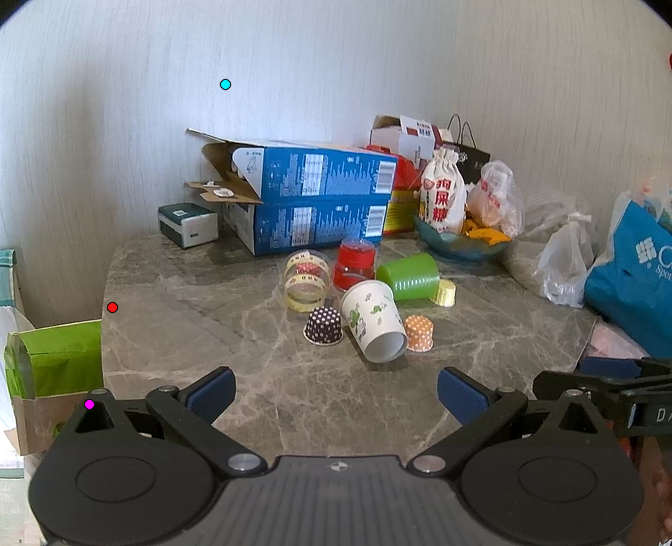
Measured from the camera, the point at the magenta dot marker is 6.9 cm away.
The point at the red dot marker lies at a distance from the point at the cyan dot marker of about 55.3 cm.
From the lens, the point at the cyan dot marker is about 57.3 cm away.
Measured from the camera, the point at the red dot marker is 38.0 cm away.
